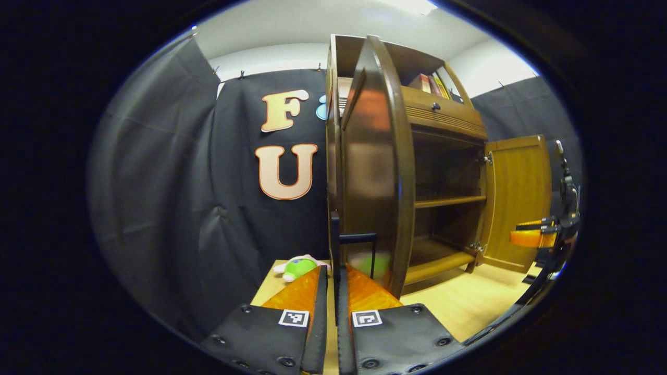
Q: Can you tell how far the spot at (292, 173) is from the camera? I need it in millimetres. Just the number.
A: 841
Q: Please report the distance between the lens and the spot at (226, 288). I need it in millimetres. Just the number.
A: 664
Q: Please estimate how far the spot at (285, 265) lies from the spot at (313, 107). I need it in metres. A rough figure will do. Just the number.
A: 0.91
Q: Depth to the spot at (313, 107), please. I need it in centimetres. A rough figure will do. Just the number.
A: 83
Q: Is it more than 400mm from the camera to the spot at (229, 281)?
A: yes
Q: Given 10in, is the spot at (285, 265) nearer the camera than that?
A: no
